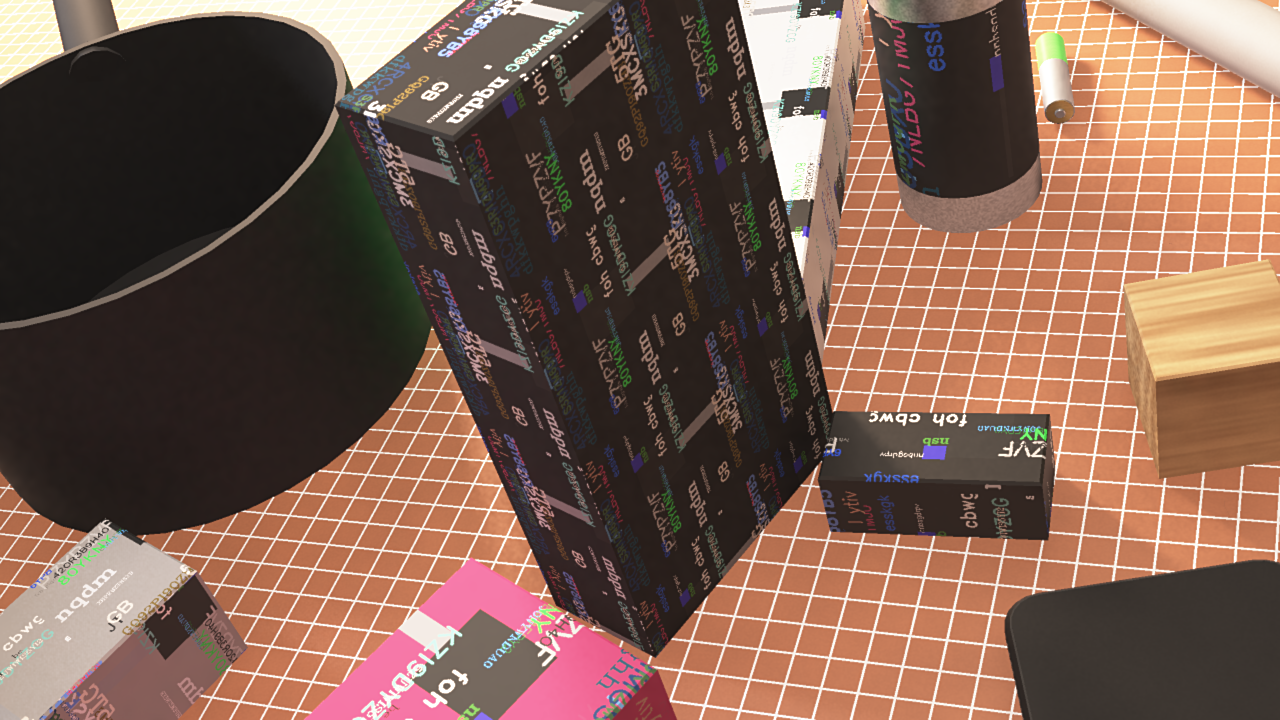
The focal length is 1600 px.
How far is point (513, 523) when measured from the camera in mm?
490

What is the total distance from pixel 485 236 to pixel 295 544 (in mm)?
201

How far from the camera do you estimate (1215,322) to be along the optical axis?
0.426 metres

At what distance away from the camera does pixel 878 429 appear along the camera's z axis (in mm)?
449

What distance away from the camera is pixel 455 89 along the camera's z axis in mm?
337

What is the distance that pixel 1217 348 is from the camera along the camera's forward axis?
16.50 inches

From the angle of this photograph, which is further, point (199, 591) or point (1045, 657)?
point (199, 591)

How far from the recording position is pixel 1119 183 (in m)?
0.537

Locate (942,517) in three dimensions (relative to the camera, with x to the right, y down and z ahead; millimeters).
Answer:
(83, 43, 440)

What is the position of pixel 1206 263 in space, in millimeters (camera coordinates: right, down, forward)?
(177, -30, 500)

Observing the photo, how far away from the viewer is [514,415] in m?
0.393

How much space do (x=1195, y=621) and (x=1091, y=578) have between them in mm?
33

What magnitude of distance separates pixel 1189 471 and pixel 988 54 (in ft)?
0.466

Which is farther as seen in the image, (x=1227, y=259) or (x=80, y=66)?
(x=80, y=66)

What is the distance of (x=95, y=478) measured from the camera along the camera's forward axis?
0.508 meters

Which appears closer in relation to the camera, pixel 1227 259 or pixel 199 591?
pixel 199 591

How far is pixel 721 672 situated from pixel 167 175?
0.322 m
